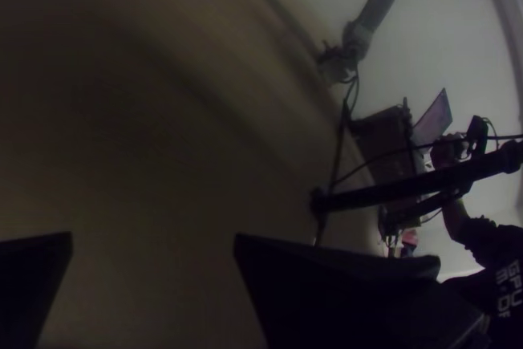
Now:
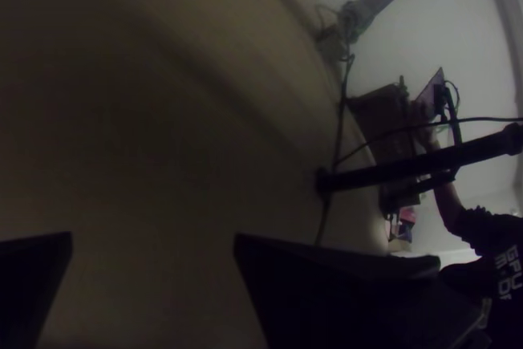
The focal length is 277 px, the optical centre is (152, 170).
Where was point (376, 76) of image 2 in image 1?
[379, 98]
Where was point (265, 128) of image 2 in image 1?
[261, 148]
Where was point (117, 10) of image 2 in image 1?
[121, 30]
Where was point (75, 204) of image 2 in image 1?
[71, 214]
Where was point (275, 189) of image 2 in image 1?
[269, 208]
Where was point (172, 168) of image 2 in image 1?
[166, 184]
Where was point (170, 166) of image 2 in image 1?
[165, 182]
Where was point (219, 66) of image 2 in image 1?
[217, 86]
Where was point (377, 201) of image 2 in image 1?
[376, 222]
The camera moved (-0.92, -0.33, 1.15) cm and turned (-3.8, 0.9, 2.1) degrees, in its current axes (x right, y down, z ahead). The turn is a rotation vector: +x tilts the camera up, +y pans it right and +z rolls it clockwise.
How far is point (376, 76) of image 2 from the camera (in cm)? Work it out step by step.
Same point in image 1: (379, 98)
Lens distortion: too large to triangulate
Depth ≈ 75.4 cm
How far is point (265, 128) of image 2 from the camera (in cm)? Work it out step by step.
Same point in image 1: (261, 148)
Lens distortion: too large to triangulate
Depth ≈ 33.9 cm
